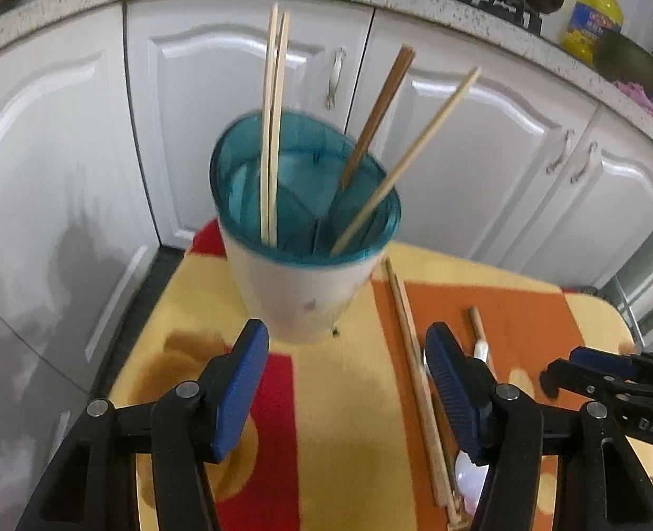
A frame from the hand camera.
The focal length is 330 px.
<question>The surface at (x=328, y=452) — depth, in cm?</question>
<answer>20.4 centimeters.</answer>
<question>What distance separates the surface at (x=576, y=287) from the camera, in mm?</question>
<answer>763 millimeters.</answer>
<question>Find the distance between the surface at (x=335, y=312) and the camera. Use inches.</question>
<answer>8.8 inches.</answer>
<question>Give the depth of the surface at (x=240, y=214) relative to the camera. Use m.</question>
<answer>0.213 meters.</answer>
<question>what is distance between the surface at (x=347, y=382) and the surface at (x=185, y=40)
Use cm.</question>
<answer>57.0 centimeters.</answer>
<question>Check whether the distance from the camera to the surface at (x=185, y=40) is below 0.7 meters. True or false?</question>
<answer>True.</answer>
